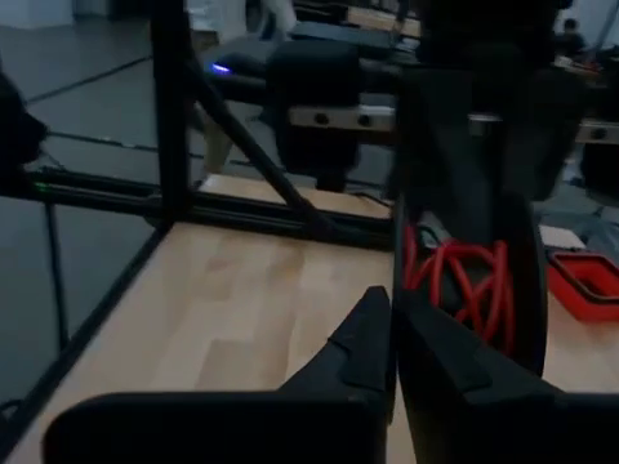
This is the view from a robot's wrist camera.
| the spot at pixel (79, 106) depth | 3250 mm. |
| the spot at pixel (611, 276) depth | 615 mm. |
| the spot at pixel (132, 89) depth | 3745 mm. |
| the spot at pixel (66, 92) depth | 3264 mm. |
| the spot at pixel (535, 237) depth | 125 mm. |
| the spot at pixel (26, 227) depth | 1923 mm. |
